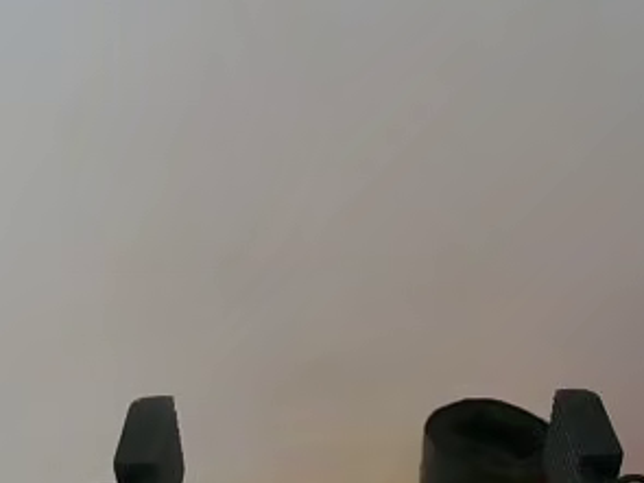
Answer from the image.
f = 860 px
### What's the range from the camera to the surface at (x=520, y=298)? Report lengths in centimetres. No need to be exact. Spell it out.
forty-one centimetres

### Checking: how far is the surface at (x=640, y=337) from my camera right now? Report lengths in centimetres. No need to be exact. Spell it out.
forty-three centimetres

### Please determine how far apart the surface at (x=520, y=298) and the surface at (x=428, y=256) are. Report lengths in centimetres. No need to be exact. Spell it out.
five centimetres

### Range to the surface at (x=428, y=256)? Report lengths in centimetres. No need to be exact. Spell it out.
forty centimetres

### Camera-to-surface at (x=557, y=108) range? Report lengths in centimetres. No need to be exact. Spell it out.
thirty-nine centimetres

### The surface at (x=398, y=134): more than 70 centimetres from the lens or not?
no

